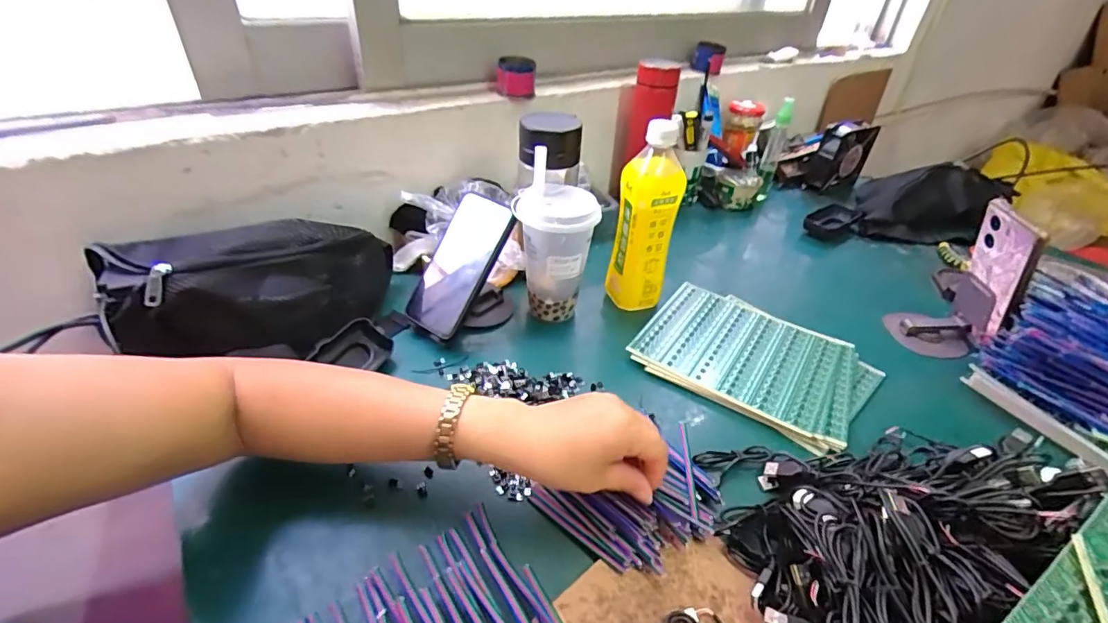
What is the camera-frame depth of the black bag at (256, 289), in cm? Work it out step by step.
Edges: (93, 283), (390, 283)
True size across the line of sight ≈ 30.4 cm
Apparent size = 390 − 93 = 297 px
Focal length ≈ 500 px
Distance from the camera = focal length × true size / apparent size = 500 × 30.4 / 297 = 51.2 cm
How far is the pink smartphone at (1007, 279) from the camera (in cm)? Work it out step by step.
Edges: (1019, 214), (975, 342)
True size across the line of sight ≈ 14.8 cm
Apparent size = √((1019 − 975)² + (342 − 214)²) = 135 px
Distance from the camera = focal length × true size / apparent size = 500 × 14.8 / 135 = 54.8 cm
